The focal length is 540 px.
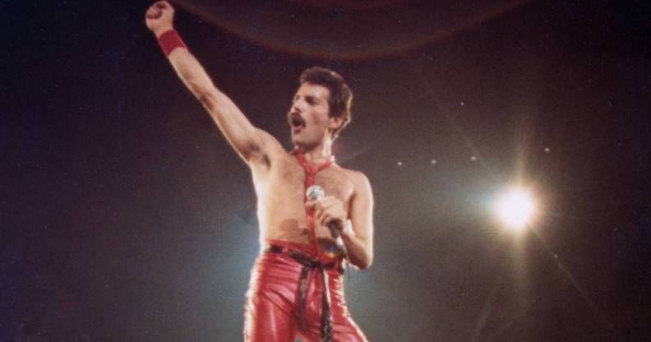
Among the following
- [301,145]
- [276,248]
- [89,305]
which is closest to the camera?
[276,248]

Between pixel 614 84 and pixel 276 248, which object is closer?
pixel 276 248

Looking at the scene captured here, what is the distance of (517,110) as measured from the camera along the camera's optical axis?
5.70 metres

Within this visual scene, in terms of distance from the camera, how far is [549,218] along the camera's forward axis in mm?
6031

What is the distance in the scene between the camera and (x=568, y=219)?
602 centimetres

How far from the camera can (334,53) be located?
5266 mm

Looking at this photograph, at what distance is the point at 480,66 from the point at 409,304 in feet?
8.99

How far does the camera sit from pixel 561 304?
604 centimetres

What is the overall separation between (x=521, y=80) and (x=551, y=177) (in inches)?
47.7

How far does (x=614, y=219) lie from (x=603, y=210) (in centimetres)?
15

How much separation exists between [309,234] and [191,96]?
3.34 meters

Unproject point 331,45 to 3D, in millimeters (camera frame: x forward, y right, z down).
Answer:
(5230, 60, -1224)

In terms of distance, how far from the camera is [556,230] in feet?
20.0

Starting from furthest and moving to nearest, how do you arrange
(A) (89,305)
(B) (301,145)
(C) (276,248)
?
1. (A) (89,305)
2. (B) (301,145)
3. (C) (276,248)

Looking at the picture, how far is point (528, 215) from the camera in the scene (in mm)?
6027

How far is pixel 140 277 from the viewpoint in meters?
5.44

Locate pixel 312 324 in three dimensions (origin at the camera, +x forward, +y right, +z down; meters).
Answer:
(2.25, -0.05, 0.64)

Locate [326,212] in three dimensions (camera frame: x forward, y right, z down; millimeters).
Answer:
(1984, 5, 154)

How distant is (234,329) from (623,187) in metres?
4.49

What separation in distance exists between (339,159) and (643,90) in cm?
319

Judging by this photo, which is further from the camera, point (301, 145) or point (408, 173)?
point (408, 173)

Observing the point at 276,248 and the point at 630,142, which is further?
the point at 630,142

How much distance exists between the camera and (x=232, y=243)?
5.69m
